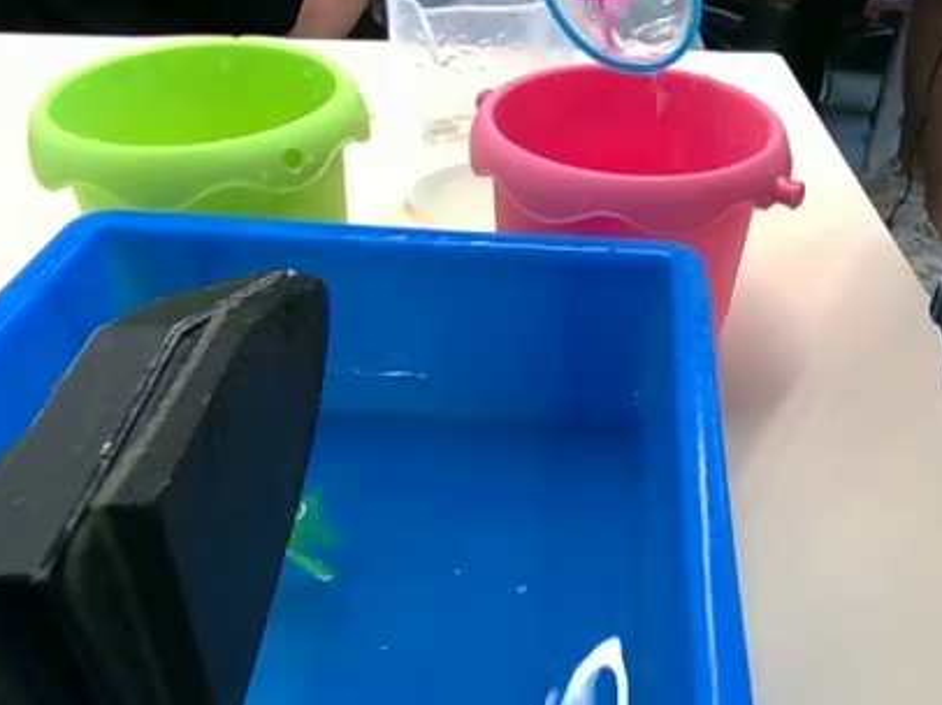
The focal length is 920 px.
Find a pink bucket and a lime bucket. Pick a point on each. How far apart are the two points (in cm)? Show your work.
Pink bucket: at (590, 149), depth ≈ 39.4 cm
Lime bucket: at (207, 154), depth ≈ 30.8 cm
Gap in the image plane ≈ 13.2 cm
Depth gap = 39.4 − 30.8 = 8.6 cm
Straight-line distance = √(gap in the image plane² + depth gap²) = √(13.2² + 8.6²) = 15.8 cm
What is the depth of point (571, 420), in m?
0.331
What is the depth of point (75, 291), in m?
0.279
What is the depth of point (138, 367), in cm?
6.8
